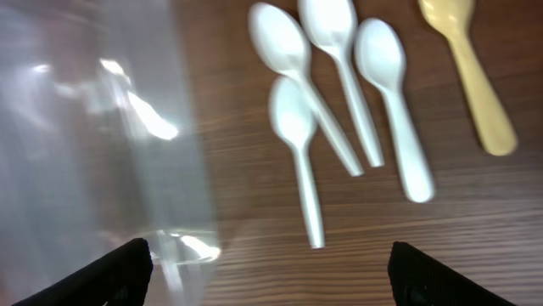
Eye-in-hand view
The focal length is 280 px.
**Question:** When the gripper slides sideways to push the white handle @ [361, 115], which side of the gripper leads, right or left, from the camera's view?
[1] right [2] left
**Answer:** [1] right

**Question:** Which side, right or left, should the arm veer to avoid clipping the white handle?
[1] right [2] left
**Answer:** [2] left

